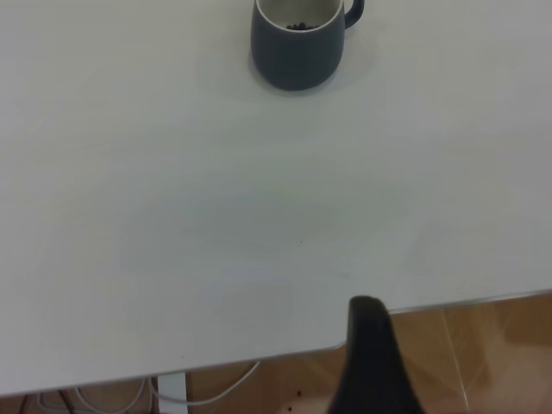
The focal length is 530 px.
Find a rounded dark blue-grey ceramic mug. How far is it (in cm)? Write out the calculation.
Pixel: (294, 59)
Endpoints: (251, 45), (342, 45)
Size in pixels = 342 − 251 = 91 px
Real size ≈ 9.0 cm
Distance = focal length × real size ÷ size in pixels = 530 × 9.0 ÷ 91 = 52.4 cm
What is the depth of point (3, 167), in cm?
50.5
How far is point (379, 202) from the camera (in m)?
0.50
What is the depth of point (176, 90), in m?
0.54
